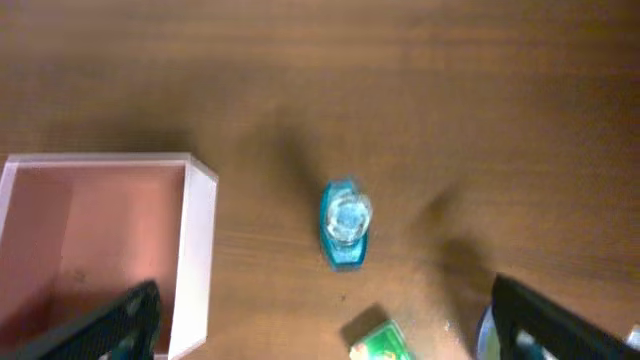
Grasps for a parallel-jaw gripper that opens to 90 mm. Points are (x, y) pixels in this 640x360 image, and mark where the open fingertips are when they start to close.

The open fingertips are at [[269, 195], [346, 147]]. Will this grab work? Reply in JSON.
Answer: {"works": false, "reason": "misses"}

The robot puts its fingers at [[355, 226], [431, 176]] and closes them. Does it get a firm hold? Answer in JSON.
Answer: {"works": false, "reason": "finger_hits_object"}

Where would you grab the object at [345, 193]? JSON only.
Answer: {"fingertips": [[312, 227], [378, 218]]}

